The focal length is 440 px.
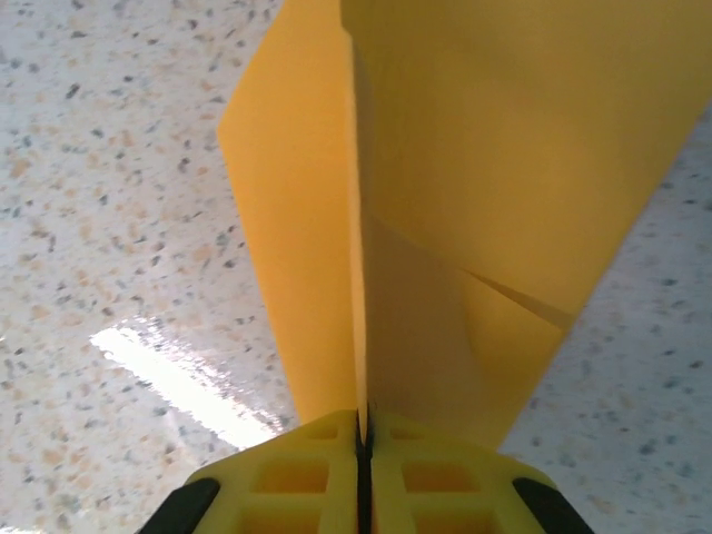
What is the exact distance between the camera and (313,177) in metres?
0.11

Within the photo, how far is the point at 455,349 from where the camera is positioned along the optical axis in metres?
0.10

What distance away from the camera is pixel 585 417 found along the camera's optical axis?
10.3 cm

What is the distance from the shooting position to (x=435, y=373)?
0.10 meters

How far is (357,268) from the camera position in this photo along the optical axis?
0.10 metres

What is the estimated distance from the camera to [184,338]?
11.0 centimetres

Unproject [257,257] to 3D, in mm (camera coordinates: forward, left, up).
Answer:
(108, 25, 3)

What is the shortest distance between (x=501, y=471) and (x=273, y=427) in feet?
0.20

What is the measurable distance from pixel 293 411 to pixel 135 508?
0.05 m

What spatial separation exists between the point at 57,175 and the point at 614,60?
13.9cm

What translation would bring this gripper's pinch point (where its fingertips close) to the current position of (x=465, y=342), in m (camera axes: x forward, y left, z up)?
(0.010, -0.024, 0.018)

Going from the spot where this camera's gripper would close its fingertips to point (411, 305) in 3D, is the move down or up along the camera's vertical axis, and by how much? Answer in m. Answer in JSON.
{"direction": "up", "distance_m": 0.027}

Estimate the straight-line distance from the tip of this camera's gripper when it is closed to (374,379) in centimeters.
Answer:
1.4

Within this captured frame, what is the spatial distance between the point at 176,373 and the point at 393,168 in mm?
75

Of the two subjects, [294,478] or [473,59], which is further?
[473,59]

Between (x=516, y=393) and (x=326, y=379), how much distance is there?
4.6 centimetres

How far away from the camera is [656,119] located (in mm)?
99

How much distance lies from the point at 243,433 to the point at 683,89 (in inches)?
5.21

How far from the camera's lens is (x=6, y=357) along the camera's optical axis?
0.374 ft

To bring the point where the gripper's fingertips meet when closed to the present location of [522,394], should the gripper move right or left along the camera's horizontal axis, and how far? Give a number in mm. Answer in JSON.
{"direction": "right", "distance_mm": 38}

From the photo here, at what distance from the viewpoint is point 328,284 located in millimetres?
107

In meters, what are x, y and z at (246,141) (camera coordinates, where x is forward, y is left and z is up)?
(0.107, 0.027, 0.032)

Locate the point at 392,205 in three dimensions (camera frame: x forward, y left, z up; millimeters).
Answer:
(104, -8, 16)

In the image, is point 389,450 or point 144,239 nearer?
point 389,450
